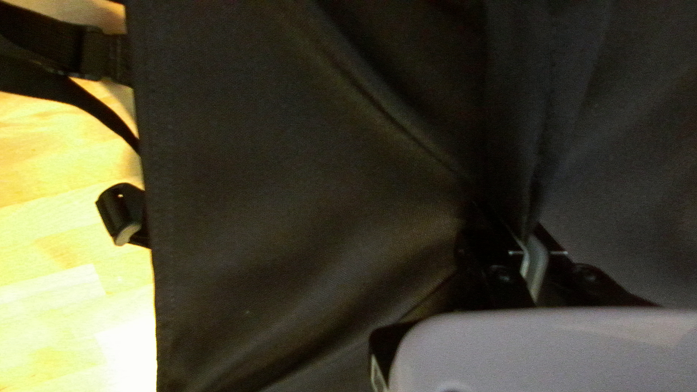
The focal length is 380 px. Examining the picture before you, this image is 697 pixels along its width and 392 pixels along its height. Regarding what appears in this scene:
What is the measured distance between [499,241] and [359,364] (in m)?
0.10

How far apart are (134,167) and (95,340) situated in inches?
5.77

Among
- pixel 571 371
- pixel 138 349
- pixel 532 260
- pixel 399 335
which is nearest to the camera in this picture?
pixel 571 371

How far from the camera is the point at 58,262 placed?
289 millimetres

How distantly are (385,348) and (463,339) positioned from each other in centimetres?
2.9

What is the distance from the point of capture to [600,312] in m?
0.08

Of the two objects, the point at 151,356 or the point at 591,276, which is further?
the point at 151,356

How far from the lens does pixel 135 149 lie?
0.28 m

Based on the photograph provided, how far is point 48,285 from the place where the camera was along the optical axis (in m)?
0.29

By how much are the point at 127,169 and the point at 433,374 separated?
0.28m

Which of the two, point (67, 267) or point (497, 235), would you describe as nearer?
point (497, 235)

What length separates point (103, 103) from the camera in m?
0.27

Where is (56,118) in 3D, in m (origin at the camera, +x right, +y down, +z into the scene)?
(-0.202, -0.060, 0.267)

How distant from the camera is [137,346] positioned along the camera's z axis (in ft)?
1.03

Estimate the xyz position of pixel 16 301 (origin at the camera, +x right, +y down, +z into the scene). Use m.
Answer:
(-0.250, 0.074, 0.291)

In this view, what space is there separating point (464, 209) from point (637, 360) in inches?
3.99

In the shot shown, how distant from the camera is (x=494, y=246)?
13.0cm

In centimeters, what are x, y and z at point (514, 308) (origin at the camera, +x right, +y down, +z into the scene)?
(4.5, 2.8, 10.1)

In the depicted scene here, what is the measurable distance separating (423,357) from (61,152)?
303 mm

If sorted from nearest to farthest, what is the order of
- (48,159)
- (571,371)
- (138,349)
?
(571,371) → (48,159) → (138,349)

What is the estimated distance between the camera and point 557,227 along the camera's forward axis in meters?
0.20

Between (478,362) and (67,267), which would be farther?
(67,267)

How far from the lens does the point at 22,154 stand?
26.9 centimetres
